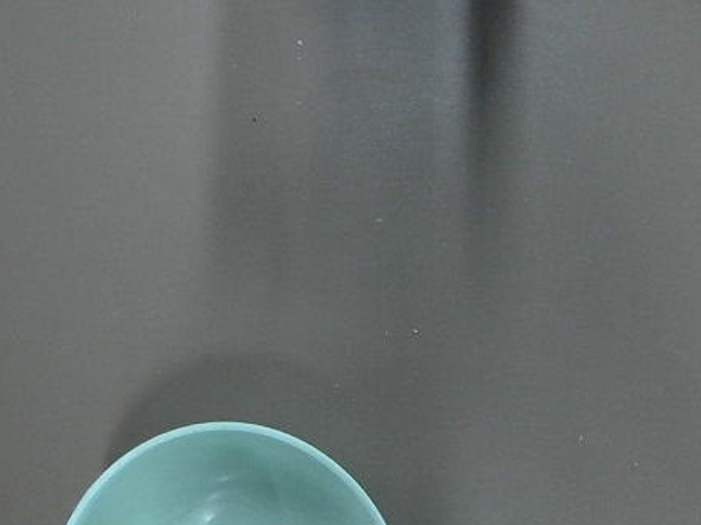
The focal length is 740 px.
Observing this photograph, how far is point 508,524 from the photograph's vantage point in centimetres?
32.7

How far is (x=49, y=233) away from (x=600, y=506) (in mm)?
280

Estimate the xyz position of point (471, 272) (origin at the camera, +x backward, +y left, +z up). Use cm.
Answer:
(-34.0, -5.5, -0.4)

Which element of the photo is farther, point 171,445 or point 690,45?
point 690,45

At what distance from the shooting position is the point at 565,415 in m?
0.33

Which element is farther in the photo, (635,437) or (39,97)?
(39,97)

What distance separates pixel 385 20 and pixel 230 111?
87mm

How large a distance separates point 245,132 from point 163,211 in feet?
0.18

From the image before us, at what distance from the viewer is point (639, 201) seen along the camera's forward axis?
0.34 metres

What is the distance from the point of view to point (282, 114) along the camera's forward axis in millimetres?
355

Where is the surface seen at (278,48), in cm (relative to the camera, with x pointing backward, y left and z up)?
(-36.0, 3.5, 10.5)

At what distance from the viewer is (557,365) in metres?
0.33

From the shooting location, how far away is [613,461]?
1.070 feet

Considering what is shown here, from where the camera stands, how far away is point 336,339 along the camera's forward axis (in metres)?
0.34

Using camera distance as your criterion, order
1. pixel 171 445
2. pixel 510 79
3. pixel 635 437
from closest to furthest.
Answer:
pixel 171 445, pixel 635 437, pixel 510 79

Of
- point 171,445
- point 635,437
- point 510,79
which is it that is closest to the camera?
point 171,445

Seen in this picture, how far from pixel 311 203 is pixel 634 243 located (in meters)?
0.15

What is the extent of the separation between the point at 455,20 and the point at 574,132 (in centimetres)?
7.8

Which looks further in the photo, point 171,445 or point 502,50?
point 502,50

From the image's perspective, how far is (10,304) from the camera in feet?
1.16

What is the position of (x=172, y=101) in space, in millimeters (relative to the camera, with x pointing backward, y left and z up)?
(-360, 88, 79)

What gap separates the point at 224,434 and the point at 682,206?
222 mm

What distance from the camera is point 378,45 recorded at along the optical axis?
14.02 inches
